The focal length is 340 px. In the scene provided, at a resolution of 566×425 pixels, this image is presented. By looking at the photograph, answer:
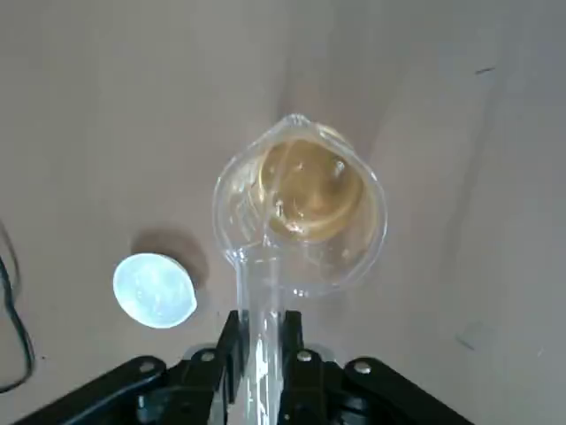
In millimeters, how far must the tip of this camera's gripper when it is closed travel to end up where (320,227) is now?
95

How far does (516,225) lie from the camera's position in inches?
9.39

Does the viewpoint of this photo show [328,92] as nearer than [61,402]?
No

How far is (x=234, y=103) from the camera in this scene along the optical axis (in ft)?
0.760

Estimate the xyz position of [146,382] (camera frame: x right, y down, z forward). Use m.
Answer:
(-0.040, 0.048, 0.098)

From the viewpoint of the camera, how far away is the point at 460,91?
0.213 m

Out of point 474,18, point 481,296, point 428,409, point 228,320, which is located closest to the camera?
point 428,409

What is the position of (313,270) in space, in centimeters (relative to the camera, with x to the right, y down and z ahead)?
(2.2, 4.0, 25.9)

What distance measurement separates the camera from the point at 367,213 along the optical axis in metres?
0.244

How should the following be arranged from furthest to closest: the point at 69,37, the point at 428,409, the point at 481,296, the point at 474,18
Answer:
the point at 481,296
the point at 69,37
the point at 474,18
the point at 428,409

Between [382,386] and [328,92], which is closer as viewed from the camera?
[382,386]

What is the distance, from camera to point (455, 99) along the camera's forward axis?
0.215 metres

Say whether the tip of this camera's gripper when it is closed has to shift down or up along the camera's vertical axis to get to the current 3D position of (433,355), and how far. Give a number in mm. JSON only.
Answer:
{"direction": "down", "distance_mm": 65}

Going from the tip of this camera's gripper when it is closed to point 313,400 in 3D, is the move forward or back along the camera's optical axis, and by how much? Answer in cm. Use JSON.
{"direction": "back", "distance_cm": 7.5}

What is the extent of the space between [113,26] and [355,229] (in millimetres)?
213

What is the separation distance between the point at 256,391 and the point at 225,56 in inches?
7.73

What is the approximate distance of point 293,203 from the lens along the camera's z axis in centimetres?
23.1

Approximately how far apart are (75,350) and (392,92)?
14.35 inches

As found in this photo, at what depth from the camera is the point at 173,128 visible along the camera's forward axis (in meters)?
0.243

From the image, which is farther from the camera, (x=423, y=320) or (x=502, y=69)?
(x=423, y=320)

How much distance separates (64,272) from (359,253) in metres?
0.257

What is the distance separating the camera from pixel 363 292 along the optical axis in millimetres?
273

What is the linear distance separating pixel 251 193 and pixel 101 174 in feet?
0.435

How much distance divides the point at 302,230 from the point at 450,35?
5.90 inches

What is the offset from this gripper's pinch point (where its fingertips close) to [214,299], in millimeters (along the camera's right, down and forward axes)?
(-51, 19, 136)

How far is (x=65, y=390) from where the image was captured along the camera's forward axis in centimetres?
35.8

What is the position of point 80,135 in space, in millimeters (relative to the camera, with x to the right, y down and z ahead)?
(-152, -61, 254)
